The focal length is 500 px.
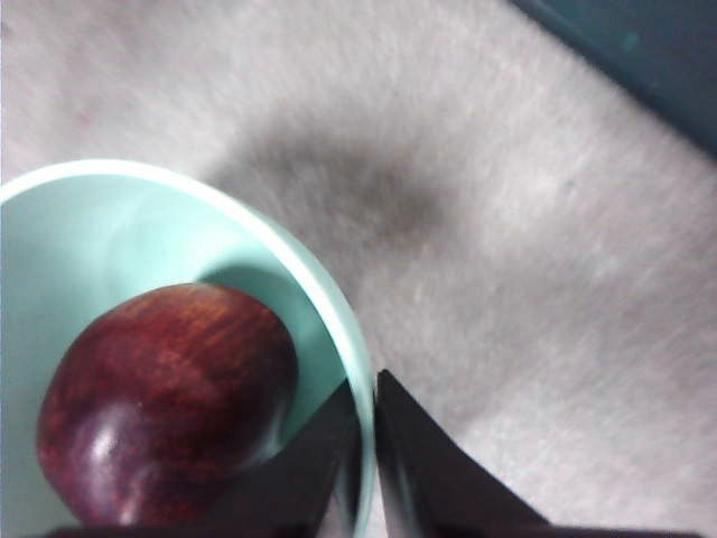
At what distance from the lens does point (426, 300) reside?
158mm

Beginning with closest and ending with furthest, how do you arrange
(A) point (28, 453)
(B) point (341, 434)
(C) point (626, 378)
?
(B) point (341, 434) → (A) point (28, 453) → (C) point (626, 378)

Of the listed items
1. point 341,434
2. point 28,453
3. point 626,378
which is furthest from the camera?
point 626,378

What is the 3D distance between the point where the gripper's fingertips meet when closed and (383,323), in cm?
4.0

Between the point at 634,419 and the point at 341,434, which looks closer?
the point at 341,434

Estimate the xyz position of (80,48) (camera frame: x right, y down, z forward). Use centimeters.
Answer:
(-9.8, -7.4, 17.2)

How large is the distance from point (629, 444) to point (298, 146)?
0.14 meters

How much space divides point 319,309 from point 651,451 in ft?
0.39

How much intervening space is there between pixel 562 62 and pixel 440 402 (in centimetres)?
10.7

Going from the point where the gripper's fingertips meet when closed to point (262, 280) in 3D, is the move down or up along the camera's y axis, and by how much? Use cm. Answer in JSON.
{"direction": "up", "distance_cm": 2.6}

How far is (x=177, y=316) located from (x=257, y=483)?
5.0 cm

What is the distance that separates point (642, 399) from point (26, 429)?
168 mm

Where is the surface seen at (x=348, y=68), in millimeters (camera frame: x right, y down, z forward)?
(-6, -61, 154)

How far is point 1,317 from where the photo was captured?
118mm

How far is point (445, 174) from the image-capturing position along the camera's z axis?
5.99 inches

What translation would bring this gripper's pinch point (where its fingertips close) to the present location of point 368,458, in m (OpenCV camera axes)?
(-0.001, 0.009, -0.022)

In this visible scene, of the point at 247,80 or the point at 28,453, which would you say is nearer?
the point at 28,453

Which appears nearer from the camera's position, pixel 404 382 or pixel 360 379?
pixel 360 379

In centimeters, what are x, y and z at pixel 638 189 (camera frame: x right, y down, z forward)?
(7.6, -2.2, 14.2)

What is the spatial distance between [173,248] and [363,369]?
2.63 inches

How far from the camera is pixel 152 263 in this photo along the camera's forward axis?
0.14 meters

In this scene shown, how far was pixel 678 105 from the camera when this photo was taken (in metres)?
0.13

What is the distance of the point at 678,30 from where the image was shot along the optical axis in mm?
132

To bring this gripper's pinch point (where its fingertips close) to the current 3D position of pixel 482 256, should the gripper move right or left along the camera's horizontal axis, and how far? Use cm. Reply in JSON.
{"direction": "right", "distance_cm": 3.4}

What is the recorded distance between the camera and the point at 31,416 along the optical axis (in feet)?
0.42

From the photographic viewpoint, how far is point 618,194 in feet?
0.47

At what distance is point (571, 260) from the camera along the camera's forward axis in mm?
148
